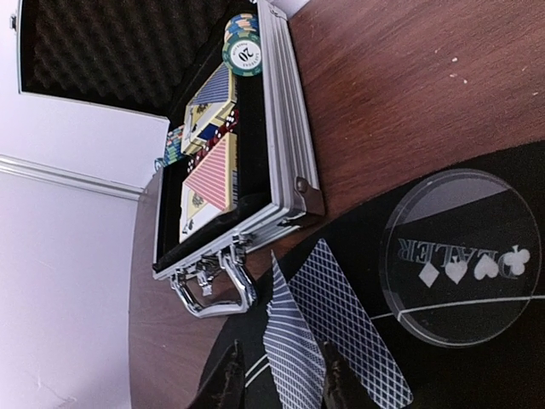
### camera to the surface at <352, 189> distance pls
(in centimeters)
Somewhere near 13.7 centimeters.

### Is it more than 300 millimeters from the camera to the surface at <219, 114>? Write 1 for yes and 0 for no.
0

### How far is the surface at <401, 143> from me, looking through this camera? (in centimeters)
Roughly 11.9 centimeters.

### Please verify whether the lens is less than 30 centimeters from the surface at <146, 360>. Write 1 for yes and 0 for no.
0

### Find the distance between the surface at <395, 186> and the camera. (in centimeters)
I'd estimate 11.8 centimeters.

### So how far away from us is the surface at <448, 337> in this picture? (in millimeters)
Estimated at 79 millimeters.

